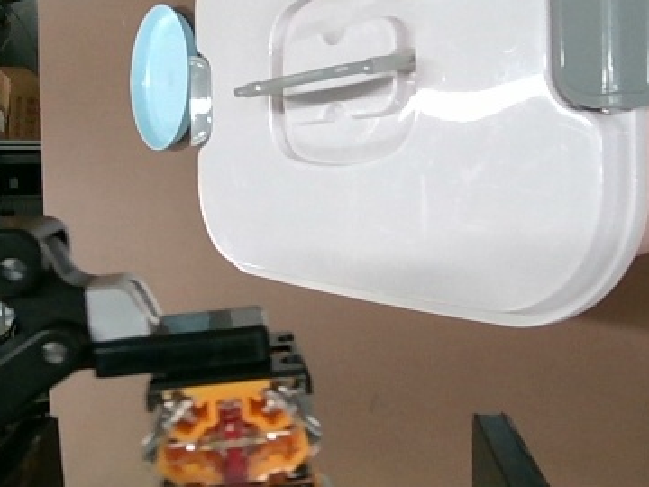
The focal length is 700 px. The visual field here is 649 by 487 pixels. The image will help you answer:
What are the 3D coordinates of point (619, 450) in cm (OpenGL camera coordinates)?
(17.5, -12.2, -43.0)

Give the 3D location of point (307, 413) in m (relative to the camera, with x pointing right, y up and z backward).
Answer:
(-0.005, -0.045, -0.193)

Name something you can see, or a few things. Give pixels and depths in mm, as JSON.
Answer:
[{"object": "switch", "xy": [233, 435], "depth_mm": 190}]

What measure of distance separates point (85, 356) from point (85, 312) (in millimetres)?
11

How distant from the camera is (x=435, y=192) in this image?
0.32 m

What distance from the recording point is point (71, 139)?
1.28 meters

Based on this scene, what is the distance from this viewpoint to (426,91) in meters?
0.32

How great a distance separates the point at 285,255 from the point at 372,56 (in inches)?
5.71

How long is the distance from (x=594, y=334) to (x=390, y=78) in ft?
0.70

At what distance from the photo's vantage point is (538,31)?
26.6 centimetres

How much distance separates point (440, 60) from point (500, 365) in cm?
26.1

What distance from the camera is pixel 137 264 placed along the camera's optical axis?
1.04 meters

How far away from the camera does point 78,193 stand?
1.26 meters

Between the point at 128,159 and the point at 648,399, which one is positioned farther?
the point at 128,159

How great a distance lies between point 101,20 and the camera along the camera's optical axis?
3.628ft

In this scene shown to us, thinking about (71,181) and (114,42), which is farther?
(71,181)

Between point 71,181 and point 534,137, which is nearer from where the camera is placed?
point 534,137

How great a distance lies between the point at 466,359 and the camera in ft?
1.72
